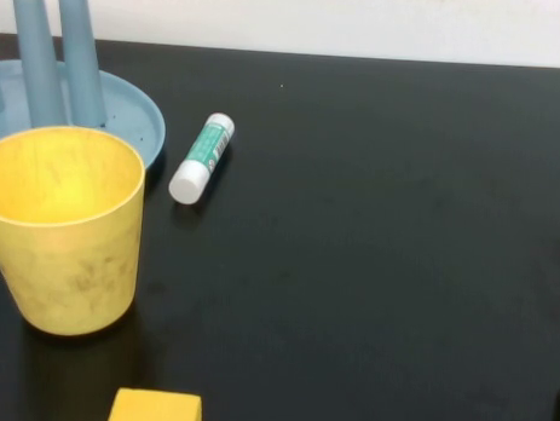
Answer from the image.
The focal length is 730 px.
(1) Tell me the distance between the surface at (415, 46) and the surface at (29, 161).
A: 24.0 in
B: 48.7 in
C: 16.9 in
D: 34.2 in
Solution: C: 16.9 in
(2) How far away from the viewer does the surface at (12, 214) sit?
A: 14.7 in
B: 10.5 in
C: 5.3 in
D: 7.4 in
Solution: A: 14.7 in
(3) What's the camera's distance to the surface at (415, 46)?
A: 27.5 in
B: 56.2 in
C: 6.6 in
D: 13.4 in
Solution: A: 27.5 in
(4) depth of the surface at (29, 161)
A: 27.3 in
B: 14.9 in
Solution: B: 14.9 in
